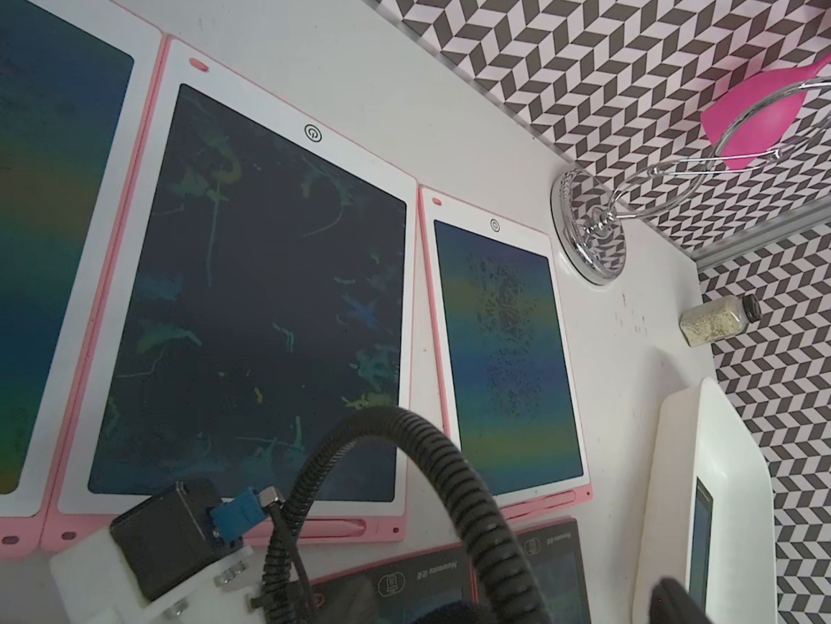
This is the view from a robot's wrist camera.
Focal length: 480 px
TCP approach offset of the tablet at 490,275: 40.2 cm
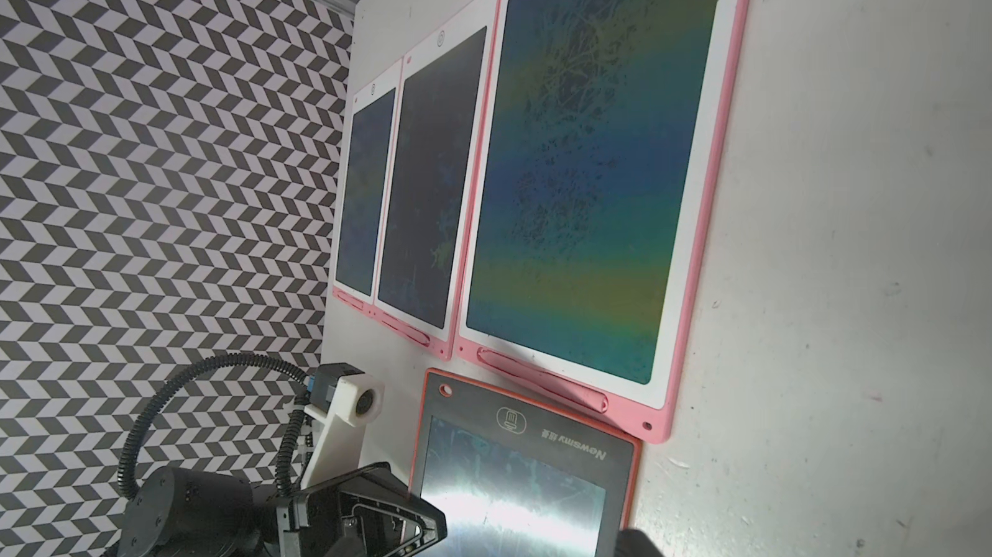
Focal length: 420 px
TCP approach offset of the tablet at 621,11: 20.5 cm
